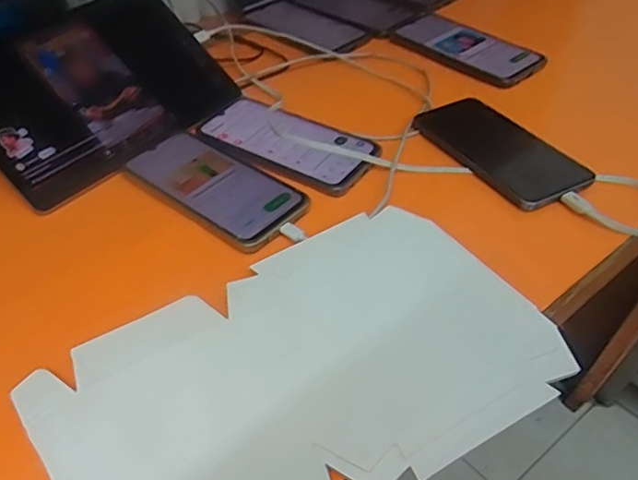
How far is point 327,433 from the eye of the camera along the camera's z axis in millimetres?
294

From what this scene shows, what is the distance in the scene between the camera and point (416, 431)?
0.297 metres

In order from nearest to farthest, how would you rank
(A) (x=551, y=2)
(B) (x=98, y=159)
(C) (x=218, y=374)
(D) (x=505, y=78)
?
(C) (x=218, y=374) → (B) (x=98, y=159) → (D) (x=505, y=78) → (A) (x=551, y=2)

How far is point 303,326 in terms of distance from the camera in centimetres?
35.6

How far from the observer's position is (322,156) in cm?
48.3

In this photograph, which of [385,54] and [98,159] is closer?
[98,159]

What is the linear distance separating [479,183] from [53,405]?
380 mm

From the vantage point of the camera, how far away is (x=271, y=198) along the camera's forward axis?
17.65 inches

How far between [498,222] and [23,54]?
18.24 inches

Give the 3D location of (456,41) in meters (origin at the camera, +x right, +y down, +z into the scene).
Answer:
(0.156, -0.224, 0.655)

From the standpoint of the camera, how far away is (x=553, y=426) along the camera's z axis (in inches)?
45.51

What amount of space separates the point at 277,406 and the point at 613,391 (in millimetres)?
1165

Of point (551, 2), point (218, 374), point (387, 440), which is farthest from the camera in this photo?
point (551, 2)

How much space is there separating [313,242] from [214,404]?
0.507 ft

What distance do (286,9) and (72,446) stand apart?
2.068 feet

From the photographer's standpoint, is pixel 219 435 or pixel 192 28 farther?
pixel 192 28

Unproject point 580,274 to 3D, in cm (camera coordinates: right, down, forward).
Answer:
(21.4, 3.2, 44.5)

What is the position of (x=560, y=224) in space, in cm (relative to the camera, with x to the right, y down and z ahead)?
(19.6, -0.9, 44.7)

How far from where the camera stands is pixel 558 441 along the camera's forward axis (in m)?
1.134

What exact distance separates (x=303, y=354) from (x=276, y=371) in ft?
0.076

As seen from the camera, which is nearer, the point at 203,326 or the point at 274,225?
the point at 203,326

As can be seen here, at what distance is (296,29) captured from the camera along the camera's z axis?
698 mm

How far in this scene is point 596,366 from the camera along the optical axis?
1.044m
